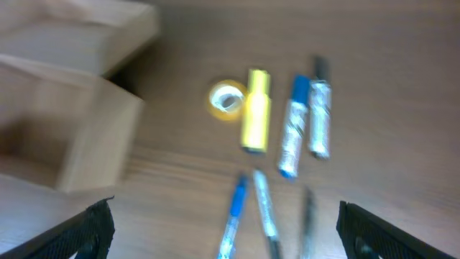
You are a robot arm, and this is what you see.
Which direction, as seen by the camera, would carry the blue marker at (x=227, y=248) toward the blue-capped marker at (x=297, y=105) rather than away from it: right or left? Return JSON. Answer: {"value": "right"}
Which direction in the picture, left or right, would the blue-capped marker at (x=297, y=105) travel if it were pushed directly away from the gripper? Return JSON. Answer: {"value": "right"}
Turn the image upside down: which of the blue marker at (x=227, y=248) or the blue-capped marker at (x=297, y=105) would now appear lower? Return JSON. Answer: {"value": "the blue-capped marker"}
